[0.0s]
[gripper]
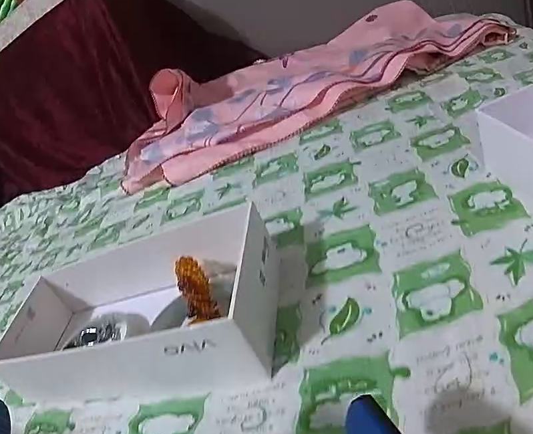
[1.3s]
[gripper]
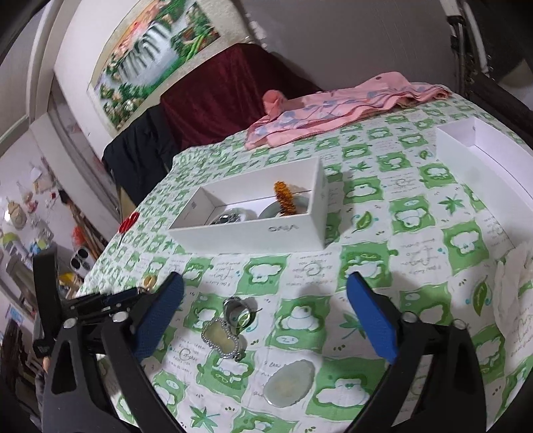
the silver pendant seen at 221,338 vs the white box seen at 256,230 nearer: the silver pendant
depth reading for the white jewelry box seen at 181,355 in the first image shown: 18.1 centimetres
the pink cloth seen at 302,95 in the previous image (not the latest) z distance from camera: 45.1 centimetres
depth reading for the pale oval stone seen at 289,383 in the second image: 10.3 centimetres
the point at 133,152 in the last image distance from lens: 87.6 centimetres
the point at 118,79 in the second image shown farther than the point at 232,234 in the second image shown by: 54.1 centimetres
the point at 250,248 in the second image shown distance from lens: 20.9 centimetres
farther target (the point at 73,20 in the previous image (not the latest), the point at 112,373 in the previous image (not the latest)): the point at 73,20 in the previous image (not the latest)
